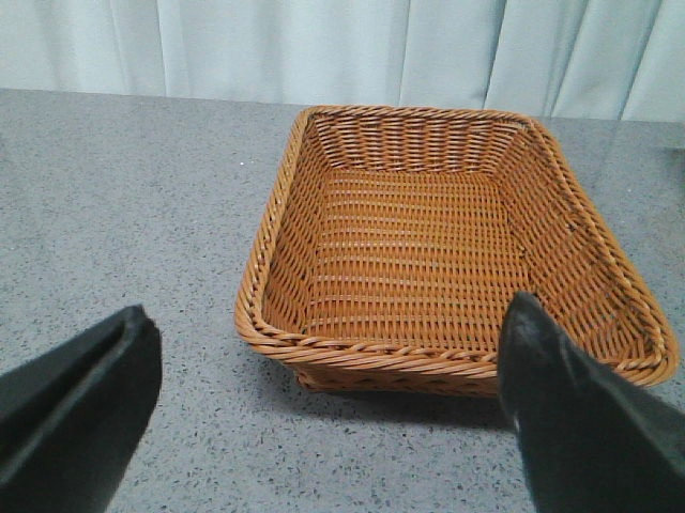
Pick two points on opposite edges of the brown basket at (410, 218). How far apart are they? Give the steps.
True size ≈ 24.0 cm
Edges: (254, 244), (625, 257)
Apparent size = √((625 − 254)² + (257 − 244)²) = 371 px
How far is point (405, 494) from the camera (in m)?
0.276
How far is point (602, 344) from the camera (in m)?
0.319
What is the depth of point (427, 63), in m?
0.674
